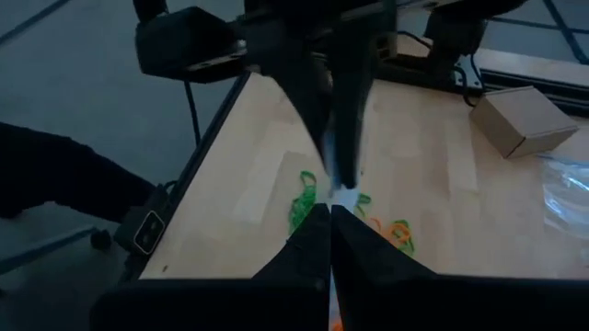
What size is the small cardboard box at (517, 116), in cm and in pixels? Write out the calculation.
Actual span ≈ 12.5 cm
Endpoints: (495, 92), (548, 149)
Span in the image = √((548 − 495)² + (149 − 92)²) = 78 px
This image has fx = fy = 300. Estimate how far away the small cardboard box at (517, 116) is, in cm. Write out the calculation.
Distance from the camera = focal length × actual span ÷ span in the image = 300 × 12.5 ÷ 78 = 48.1 cm
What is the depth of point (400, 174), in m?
0.463
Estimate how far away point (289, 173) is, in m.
0.456
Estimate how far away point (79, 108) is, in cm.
148.9
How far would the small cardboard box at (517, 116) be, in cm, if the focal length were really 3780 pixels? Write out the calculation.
Distance from the camera = focal length × actual span ÷ span in the image = 3780 × 12.5 ÷ 78 = 605.8 cm
